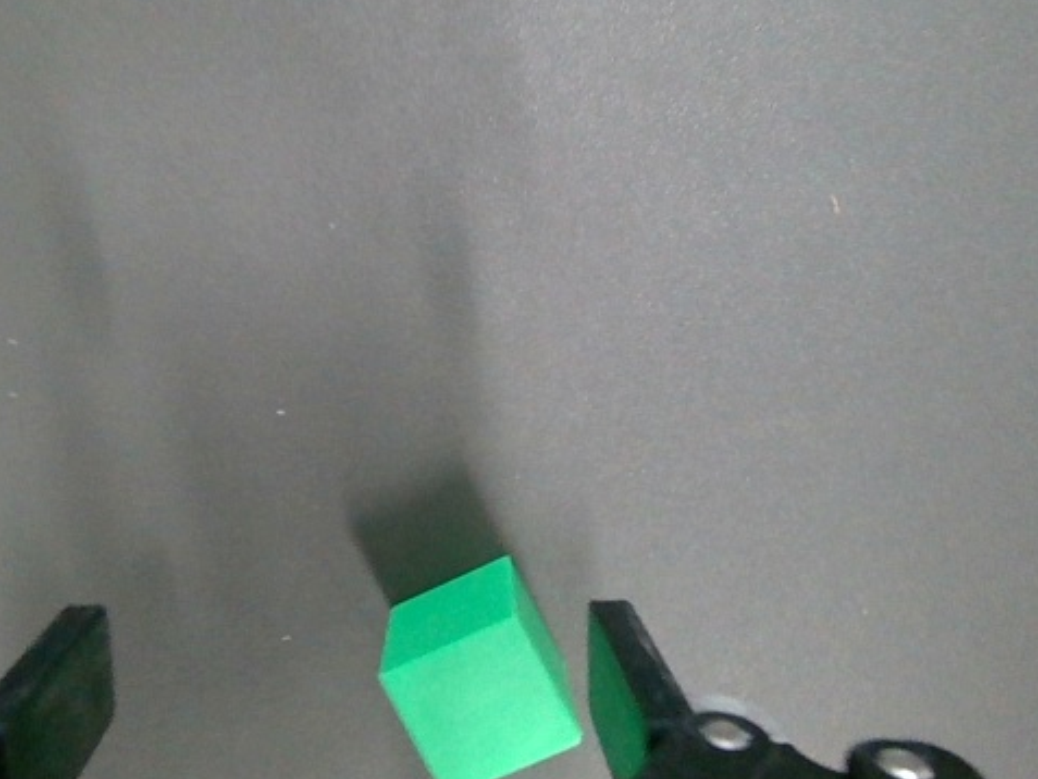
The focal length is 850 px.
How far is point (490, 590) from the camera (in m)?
0.204
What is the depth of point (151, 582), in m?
0.225
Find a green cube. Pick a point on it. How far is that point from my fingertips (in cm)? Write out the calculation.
Where the fingertips would meet: pixel (352, 661), depth ≈ 16.4 cm
Green cube: pixel (473, 675), depth ≈ 18.9 cm
Forward = object depth - fingertip depth = 18.9 - 16.4 = 2.5 cm
Right of the fingertips ≈ 2.6 cm
Down from the fingertips ≈ 1.3 cm
Total distance = √(forward² + right² + down²) = √(2.5² + 2.6² + 1.3²) = 3.8 cm
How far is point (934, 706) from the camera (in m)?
0.218
